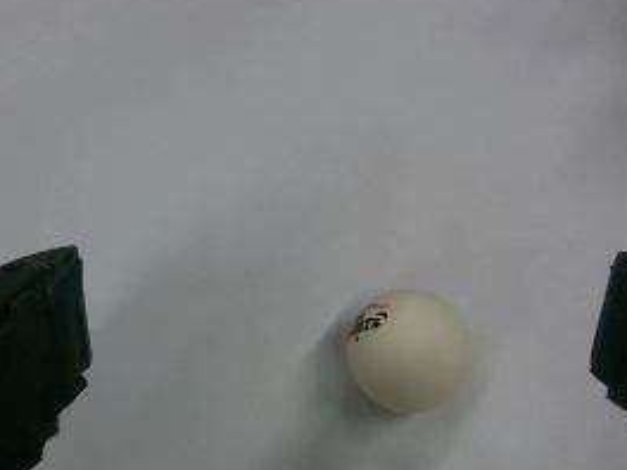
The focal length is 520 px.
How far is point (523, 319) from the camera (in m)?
0.201
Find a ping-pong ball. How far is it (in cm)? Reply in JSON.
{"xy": [409, 350], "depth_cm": 15.4}
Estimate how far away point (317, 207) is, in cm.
22.3
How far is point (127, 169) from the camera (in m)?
0.229
